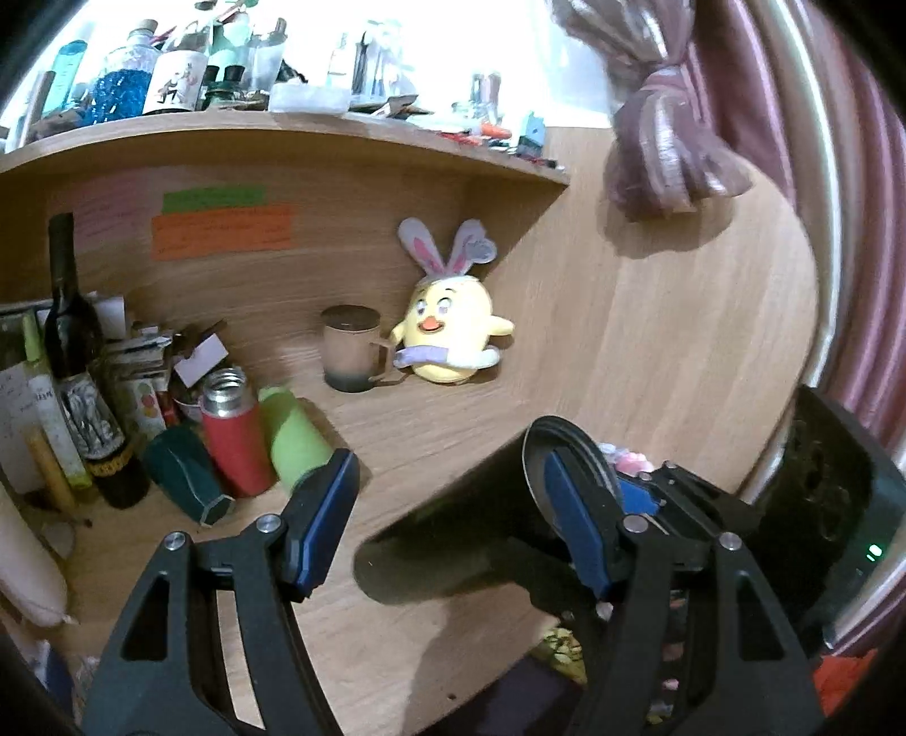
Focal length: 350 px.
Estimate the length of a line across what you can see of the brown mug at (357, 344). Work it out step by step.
Physical span: about 13.2 cm
Edge pixels: (357, 306), (357, 392)
Span in the image = 392 - 306 = 86 px
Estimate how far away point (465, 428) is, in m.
0.487
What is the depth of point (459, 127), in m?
0.324
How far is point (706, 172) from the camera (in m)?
0.233
